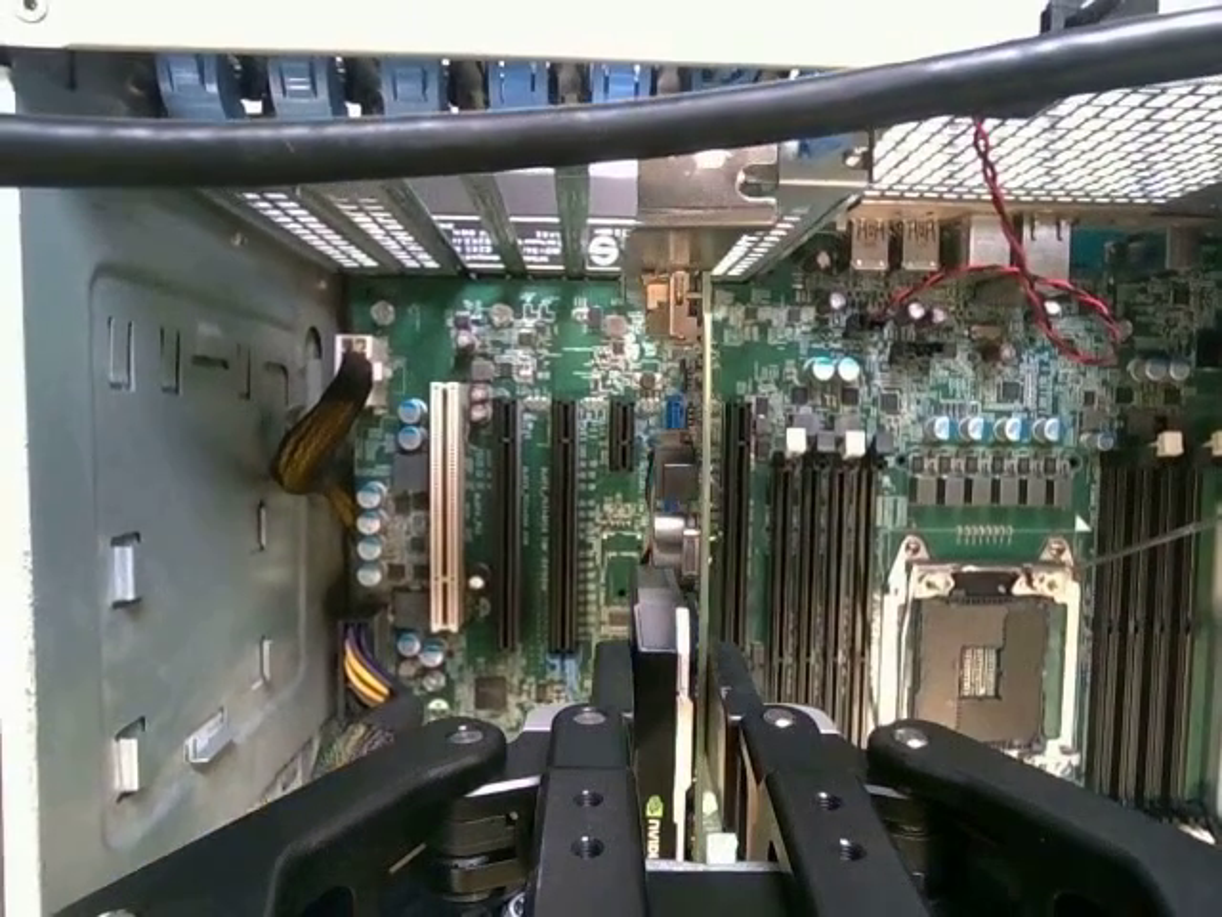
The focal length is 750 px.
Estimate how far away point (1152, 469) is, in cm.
27.2
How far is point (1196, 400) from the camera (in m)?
0.278
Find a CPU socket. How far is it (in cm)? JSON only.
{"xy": [984, 660], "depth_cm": 28.0}
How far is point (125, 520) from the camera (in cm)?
14.8
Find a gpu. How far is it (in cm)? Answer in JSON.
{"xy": [663, 671], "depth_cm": 14.2}
